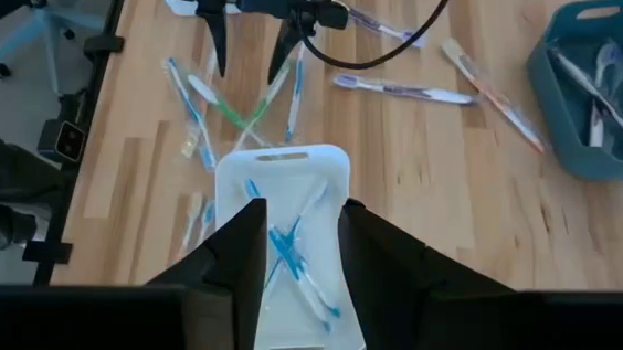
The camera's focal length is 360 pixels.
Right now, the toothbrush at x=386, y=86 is 16.0 inches from the gripper tips.
